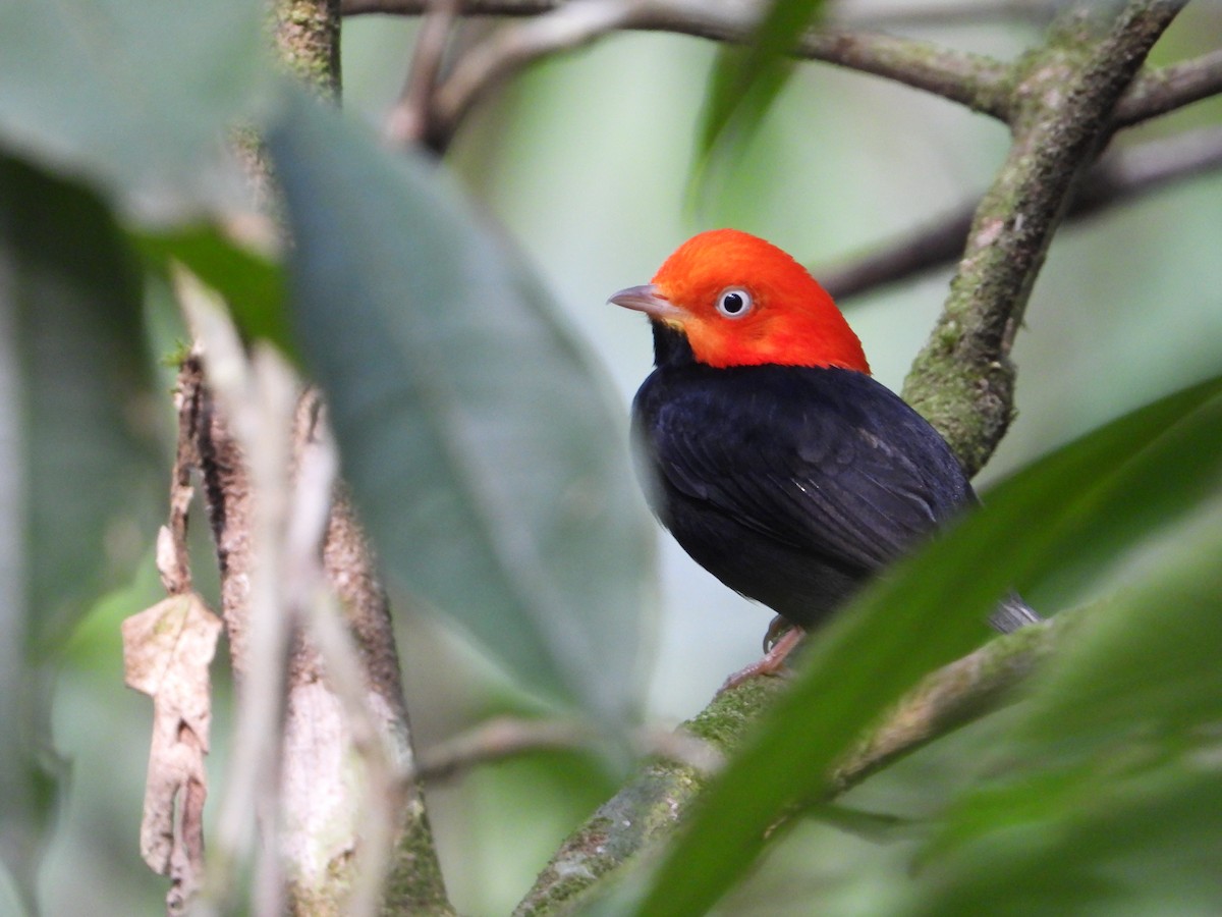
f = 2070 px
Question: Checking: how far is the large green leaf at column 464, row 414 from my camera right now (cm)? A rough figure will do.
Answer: About 29 centimetres from the camera.

